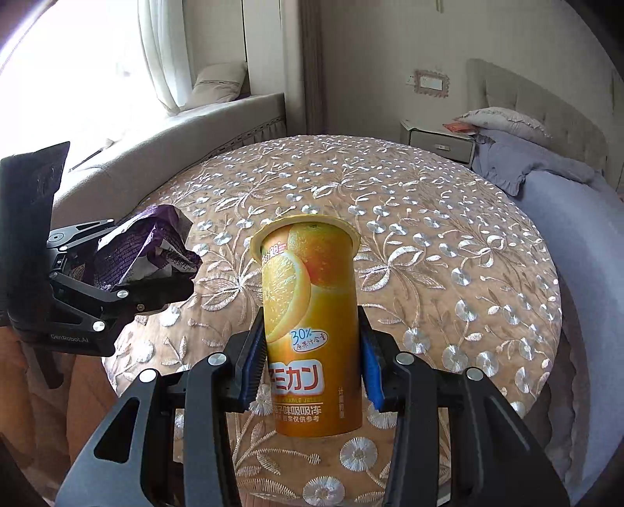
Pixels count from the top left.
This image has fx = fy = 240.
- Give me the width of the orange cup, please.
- approx. 3.8 cm
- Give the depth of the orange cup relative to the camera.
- approx. 9.7 cm
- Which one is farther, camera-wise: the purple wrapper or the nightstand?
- the nightstand
